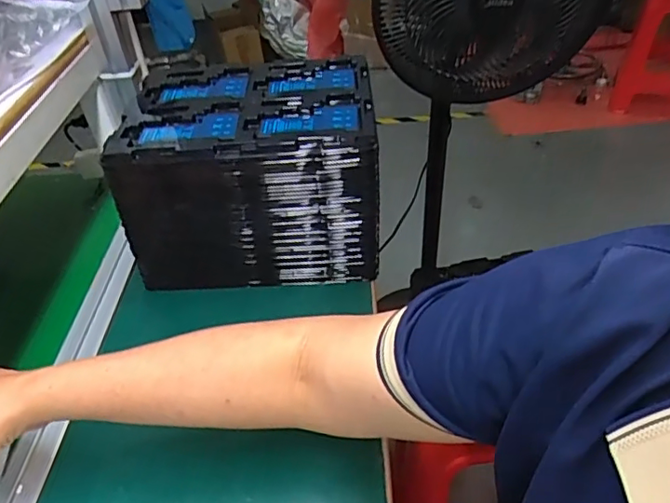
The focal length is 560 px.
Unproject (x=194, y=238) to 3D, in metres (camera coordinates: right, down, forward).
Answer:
(-0.153, -0.014, 0.611)

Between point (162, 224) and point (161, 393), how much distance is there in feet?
0.75

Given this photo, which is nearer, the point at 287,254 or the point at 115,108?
the point at 287,254

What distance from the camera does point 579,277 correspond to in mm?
250

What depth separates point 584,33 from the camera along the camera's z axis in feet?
2.56

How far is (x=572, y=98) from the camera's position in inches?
79.06

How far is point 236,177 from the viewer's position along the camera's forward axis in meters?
0.56

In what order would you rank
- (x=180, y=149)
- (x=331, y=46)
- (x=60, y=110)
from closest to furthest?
(x=180, y=149)
(x=60, y=110)
(x=331, y=46)

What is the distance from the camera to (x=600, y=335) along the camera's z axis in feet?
0.75

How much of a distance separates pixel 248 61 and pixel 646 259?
2781 millimetres

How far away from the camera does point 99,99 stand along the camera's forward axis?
2.444ft

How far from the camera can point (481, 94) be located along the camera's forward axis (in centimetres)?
87.2

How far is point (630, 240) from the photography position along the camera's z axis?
9.36 inches

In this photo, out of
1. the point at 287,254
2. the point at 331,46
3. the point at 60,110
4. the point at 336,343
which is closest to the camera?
the point at 336,343

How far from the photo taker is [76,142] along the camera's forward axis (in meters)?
0.84

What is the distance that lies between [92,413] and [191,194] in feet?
0.77

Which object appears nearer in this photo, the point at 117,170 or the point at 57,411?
the point at 57,411

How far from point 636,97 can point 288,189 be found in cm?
178.4

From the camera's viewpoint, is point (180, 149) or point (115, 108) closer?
point (180, 149)

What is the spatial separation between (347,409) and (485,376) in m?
0.15

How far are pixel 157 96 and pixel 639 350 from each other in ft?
1.99

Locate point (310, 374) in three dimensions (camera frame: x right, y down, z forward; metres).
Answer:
(-0.018, 0.091, 0.415)

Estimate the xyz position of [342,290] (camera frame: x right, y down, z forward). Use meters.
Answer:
(0.009, 0.045, 0.658)
